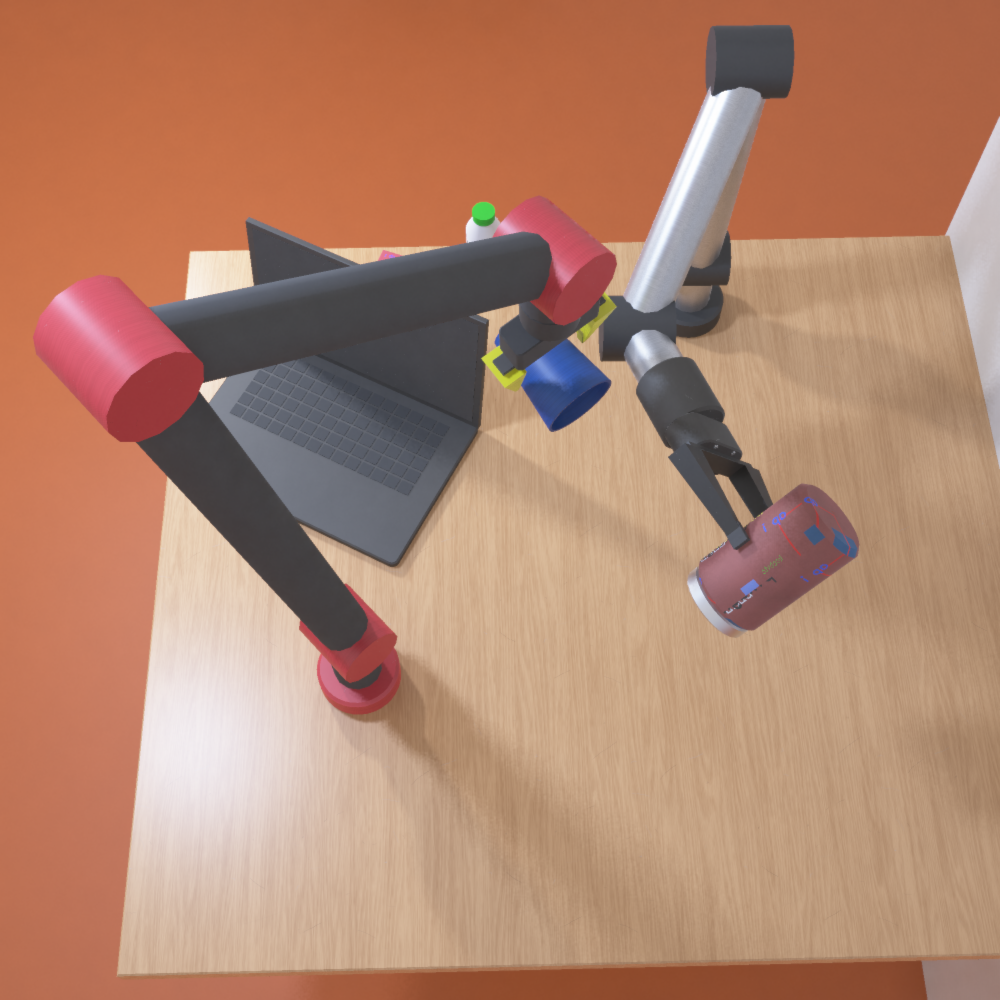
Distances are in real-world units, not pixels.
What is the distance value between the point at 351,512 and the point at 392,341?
0.218 m

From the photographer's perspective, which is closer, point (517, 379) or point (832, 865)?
point (517, 379)

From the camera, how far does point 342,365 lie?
5.825 feet

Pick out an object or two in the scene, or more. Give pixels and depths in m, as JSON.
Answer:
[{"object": "jar", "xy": [773, 561], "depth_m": 1.256}]

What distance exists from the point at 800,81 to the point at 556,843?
1979 millimetres

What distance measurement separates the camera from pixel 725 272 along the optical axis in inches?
67.02

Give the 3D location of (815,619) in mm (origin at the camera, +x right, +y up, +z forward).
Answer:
(379, -144, 1628)

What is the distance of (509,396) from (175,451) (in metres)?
0.876

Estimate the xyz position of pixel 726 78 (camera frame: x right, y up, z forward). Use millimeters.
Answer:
(223, 415, 1333)

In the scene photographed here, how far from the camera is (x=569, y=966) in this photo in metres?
1.458

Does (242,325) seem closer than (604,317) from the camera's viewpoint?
Yes

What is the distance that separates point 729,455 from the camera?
4.493 ft

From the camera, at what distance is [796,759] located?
1550 millimetres

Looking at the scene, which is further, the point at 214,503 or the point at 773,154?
the point at 773,154

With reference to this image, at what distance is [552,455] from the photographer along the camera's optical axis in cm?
173.2

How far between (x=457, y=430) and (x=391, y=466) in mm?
98

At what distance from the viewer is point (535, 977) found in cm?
207.8

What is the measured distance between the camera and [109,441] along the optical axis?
251.0cm
